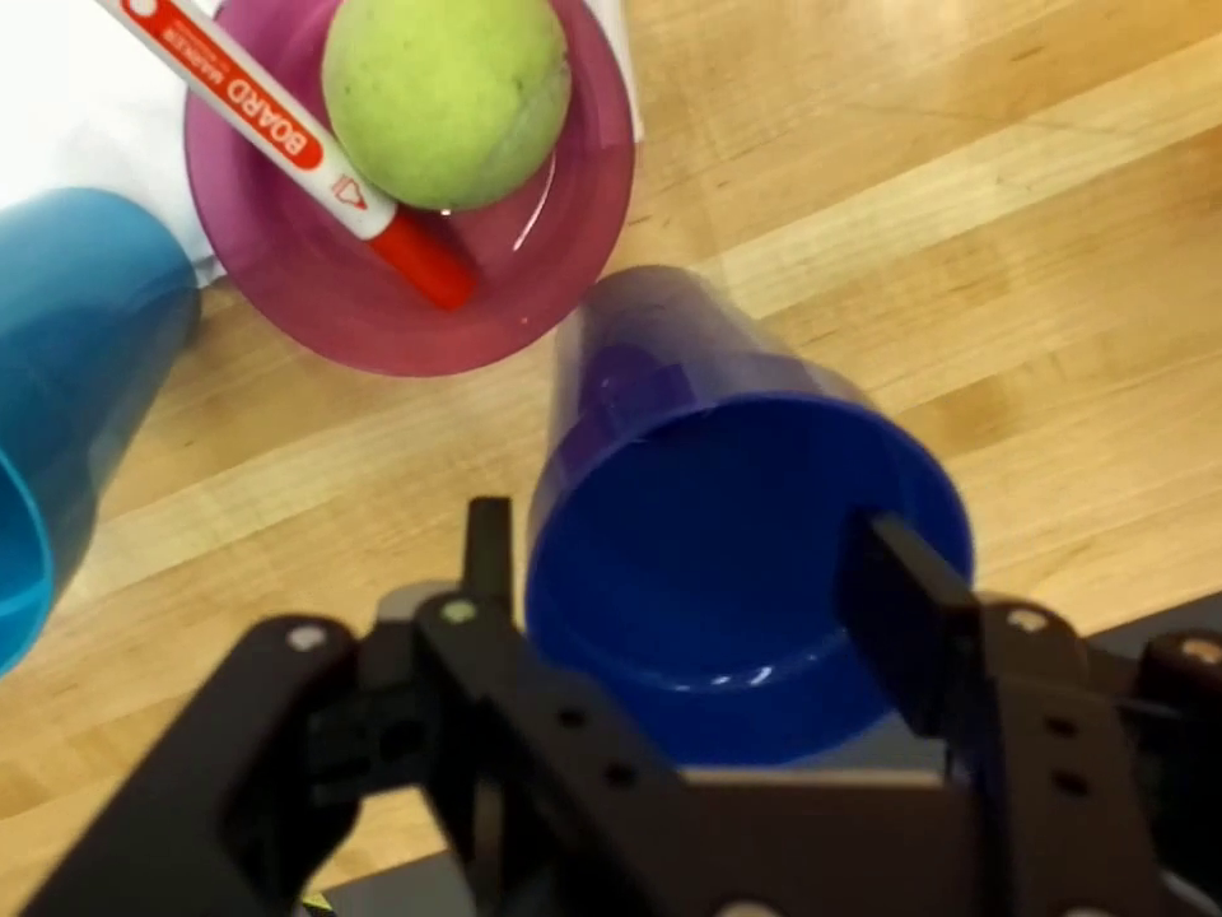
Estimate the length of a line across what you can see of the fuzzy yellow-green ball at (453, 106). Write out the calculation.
Real size ≈ 6.0 cm
Edge pixels: (326, 106), (567, 106)
Size in the image = 567 − 326 = 241 px
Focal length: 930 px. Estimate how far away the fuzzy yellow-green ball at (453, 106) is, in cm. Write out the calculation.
Depth = focal length × real size ÷ size in the image = 930 × 6.0 ÷ 241 = 23.2 cm
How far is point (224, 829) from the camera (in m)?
0.087
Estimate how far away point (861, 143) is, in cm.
28.8
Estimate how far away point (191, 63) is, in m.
0.221
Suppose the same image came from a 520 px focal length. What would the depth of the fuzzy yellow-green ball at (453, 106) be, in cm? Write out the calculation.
Depth = focal length × real size ÷ size in the image = 520 × 6.0 ÷ 241 = 12.9 cm
